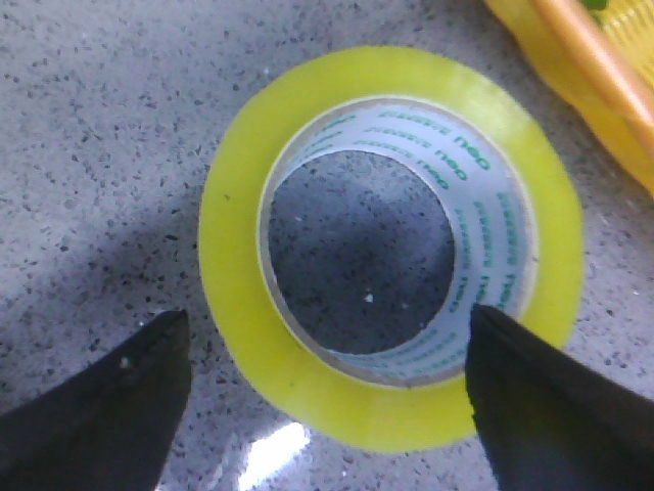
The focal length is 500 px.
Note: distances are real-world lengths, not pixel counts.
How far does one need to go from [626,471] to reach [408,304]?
0.123 metres

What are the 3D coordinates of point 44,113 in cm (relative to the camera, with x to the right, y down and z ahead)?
(-9.6, -3.7, 17.1)

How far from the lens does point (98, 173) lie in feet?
0.562

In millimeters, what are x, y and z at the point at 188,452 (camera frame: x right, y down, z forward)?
(-45, 75, 164)

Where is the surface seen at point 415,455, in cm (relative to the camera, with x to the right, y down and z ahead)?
(3.1, 8.2, 17.8)

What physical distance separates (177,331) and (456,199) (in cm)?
11.4

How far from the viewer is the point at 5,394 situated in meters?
0.156

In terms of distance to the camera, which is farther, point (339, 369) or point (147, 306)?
point (147, 306)

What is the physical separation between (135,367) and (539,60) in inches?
6.69

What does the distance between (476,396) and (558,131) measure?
0.142m

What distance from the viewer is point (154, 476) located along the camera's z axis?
94 millimetres

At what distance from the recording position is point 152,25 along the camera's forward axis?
18.2 centimetres

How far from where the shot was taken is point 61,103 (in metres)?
0.172

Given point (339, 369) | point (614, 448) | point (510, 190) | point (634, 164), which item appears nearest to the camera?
point (614, 448)

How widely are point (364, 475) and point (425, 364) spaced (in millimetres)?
56

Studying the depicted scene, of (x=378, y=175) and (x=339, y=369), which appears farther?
(x=378, y=175)

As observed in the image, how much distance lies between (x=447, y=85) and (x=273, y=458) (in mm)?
132

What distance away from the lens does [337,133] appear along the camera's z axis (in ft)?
0.533

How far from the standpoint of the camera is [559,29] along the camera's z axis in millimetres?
141

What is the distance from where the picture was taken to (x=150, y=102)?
178 mm

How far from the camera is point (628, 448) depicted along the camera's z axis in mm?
62

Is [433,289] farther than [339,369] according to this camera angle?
Yes

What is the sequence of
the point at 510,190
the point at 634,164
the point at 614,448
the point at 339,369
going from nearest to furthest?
the point at 614,448 → the point at 339,369 → the point at 510,190 → the point at 634,164
